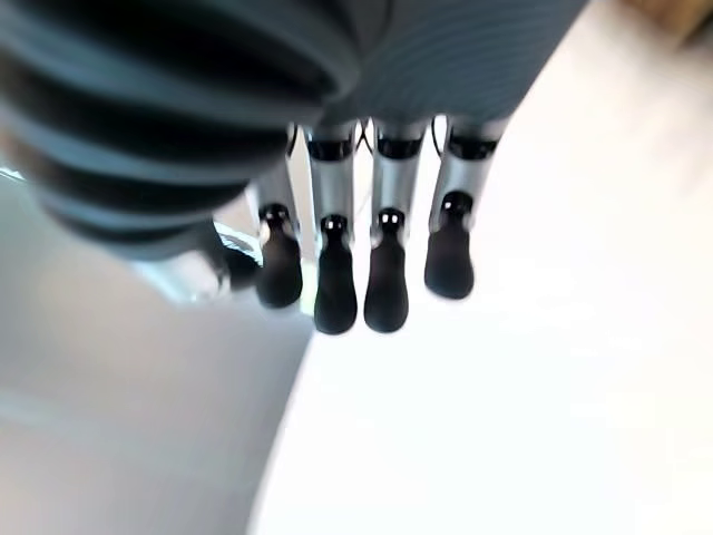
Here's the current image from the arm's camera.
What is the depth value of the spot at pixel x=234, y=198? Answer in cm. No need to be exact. 7 centimeters
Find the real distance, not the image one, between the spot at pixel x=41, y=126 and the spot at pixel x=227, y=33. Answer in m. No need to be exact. 0.03 meters
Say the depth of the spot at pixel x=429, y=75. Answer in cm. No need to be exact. 7 centimeters
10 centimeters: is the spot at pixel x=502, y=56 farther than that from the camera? no
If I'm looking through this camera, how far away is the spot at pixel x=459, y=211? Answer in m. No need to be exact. 0.12 meters
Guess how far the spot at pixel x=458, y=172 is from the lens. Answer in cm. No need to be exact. 12 centimeters
